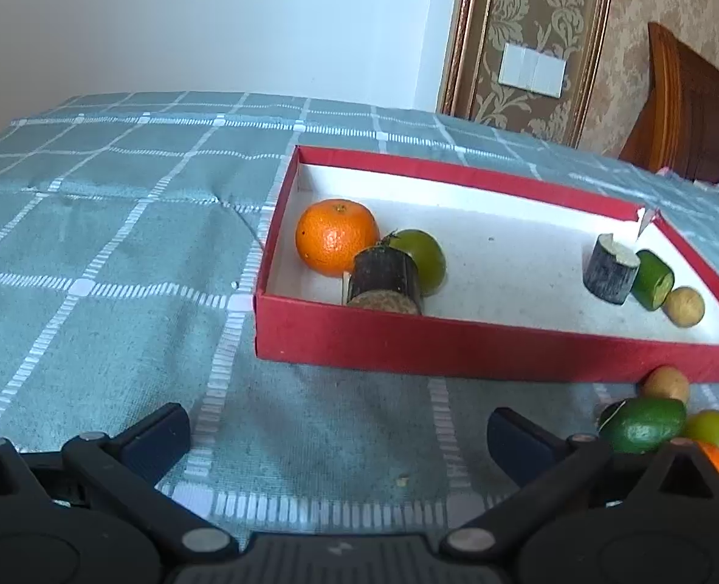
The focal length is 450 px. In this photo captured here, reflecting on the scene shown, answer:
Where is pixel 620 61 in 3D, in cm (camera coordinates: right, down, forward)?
(69.4, -60.6, 93.3)

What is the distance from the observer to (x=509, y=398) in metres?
0.188

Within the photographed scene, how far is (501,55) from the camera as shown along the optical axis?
79.6cm

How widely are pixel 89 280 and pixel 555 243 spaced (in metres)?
0.313

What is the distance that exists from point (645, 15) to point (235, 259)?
128.1 centimetres

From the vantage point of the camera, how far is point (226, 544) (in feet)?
0.193

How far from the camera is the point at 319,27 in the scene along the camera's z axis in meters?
0.758

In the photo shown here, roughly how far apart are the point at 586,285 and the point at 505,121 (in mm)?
728

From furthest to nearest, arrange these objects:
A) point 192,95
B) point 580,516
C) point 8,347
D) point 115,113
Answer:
1. point 192,95
2. point 115,113
3. point 8,347
4. point 580,516

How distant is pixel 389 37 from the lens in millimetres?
804

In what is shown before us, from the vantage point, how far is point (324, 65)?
0.805 meters

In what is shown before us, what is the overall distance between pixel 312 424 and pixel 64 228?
0.213 metres

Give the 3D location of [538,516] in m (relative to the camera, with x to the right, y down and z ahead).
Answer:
(0.031, 0.038, 0.066)

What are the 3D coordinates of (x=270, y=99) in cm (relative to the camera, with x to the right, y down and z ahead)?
(-12.1, -26.8, 58.2)

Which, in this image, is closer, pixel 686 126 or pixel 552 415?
pixel 552 415

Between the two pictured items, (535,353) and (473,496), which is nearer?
(473,496)

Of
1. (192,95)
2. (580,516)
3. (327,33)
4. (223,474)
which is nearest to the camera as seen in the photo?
(580,516)

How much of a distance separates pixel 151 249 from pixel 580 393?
0.791 ft

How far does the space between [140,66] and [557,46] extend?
85.6 centimetres

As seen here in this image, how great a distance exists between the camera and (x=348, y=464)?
5.88 inches

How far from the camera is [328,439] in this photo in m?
0.157

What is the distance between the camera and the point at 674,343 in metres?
0.182
